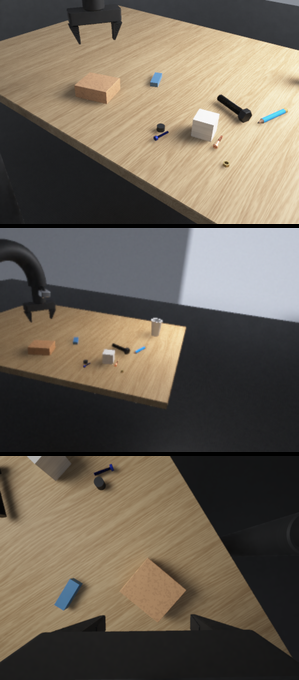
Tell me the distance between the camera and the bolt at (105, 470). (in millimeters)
253 millimetres

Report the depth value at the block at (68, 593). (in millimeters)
266 millimetres

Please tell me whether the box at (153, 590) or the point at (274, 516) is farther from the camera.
The point at (274, 516)

